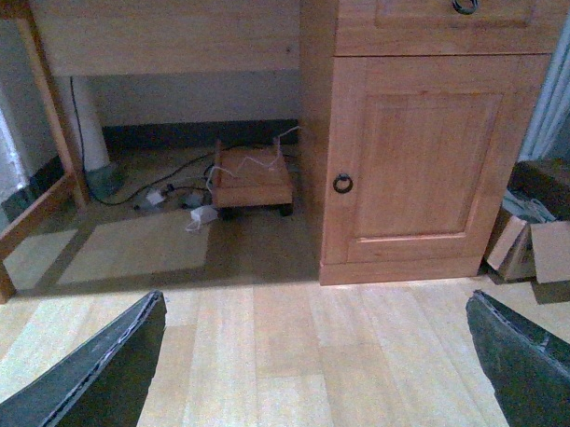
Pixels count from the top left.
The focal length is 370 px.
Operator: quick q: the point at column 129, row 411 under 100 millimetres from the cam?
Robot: Yep.
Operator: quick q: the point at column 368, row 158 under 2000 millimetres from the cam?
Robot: Yep.
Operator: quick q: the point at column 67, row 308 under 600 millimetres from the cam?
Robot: Nope.
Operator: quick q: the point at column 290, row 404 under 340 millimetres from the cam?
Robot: Nope.
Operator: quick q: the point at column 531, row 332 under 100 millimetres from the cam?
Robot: Yep.
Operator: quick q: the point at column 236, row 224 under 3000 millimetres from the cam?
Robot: Yep.
